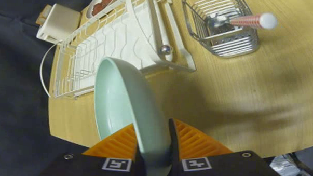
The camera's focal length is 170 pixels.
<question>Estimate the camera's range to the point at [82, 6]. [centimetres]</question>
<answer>It's about 72.2 cm away.</answer>
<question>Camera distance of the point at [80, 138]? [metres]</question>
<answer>Looks like 0.451 m.</answer>
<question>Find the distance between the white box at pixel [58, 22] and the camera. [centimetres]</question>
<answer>56.3 cm.</answer>
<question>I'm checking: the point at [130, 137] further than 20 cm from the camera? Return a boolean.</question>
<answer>False</answer>
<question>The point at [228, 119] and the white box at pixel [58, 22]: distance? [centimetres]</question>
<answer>~70.1 cm</answer>
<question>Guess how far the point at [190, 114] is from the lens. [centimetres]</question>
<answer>Roughly 28.4 cm from the viewpoint.</answer>
